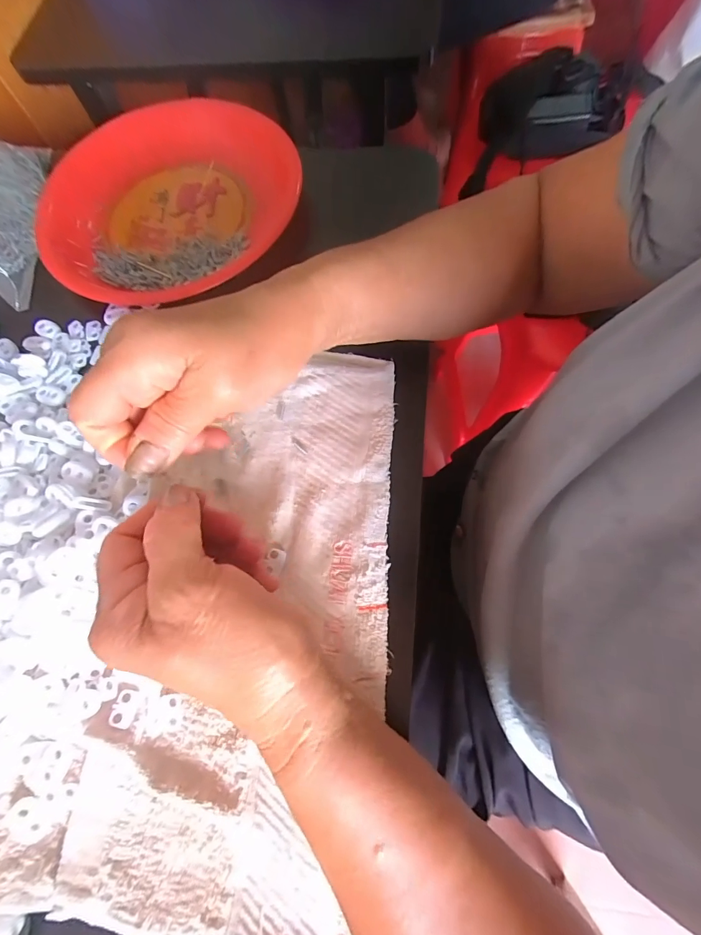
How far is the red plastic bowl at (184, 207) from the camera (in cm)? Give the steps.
Edges: (37, 203), (298, 202)
Physical size: about 22.7 cm
Size in the image = sqrt((298 - 37)^2 + (203 - 202)^2) = 261 px
Focal length: about 400 px
Depth = focal length * physical size / size in the image = 400 * 22.7 / 261 = 34.8 cm
